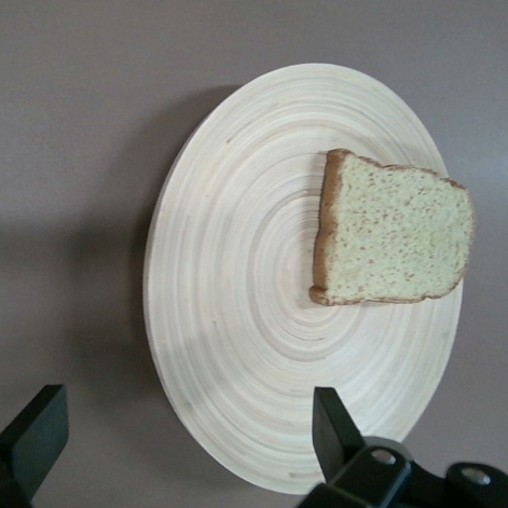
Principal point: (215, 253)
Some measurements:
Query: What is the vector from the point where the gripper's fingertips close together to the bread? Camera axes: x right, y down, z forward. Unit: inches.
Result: (5.9, -3.2, 6.5)
